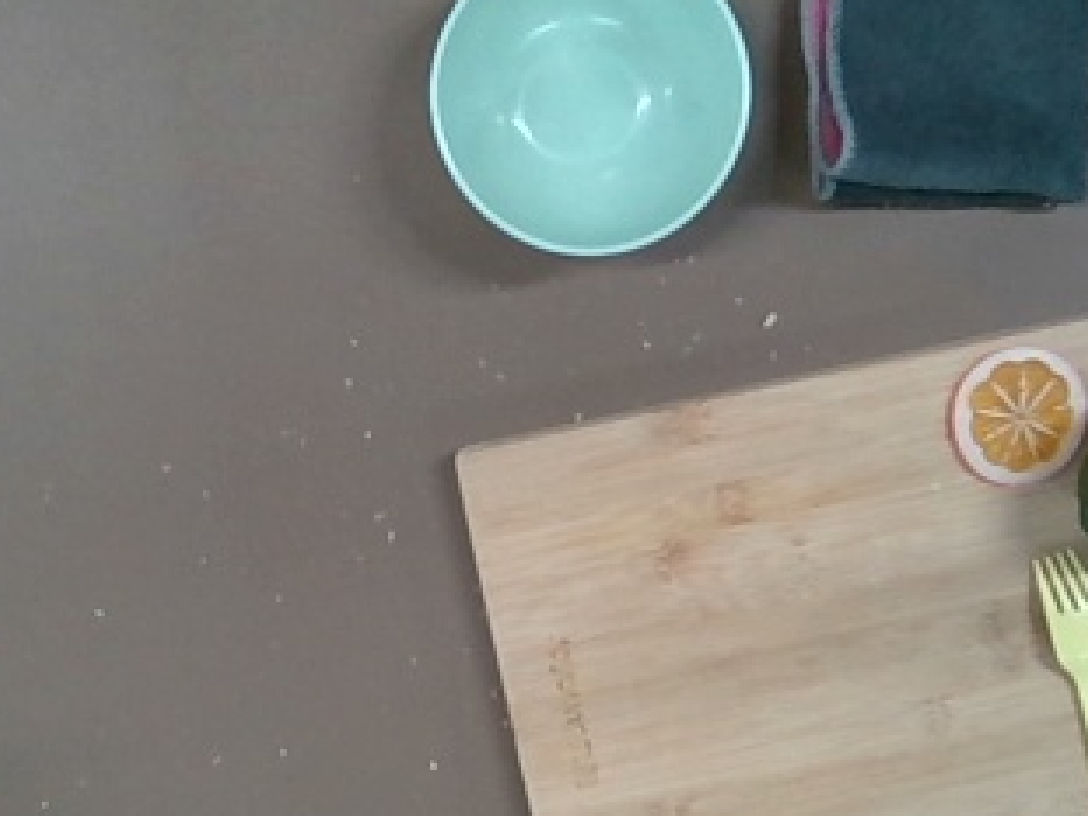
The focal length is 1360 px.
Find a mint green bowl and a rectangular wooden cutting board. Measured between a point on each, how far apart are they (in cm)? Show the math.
Mint green bowl: pixel (589, 64), depth ≈ 54.2 cm
Rectangular wooden cutting board: pixel (771, 632), depth ≈ 57.6 cm
Offset across the image ≈ 24.6 cm
Depth offset = 57.6 − 54.2 = 3.4 cm
Total distance = √(offset across the image² + depth offset²) = √(24.6² + 3.4²) = 24.8 cm
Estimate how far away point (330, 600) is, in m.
0.59
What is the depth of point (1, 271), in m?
0.57
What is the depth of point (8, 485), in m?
0.58
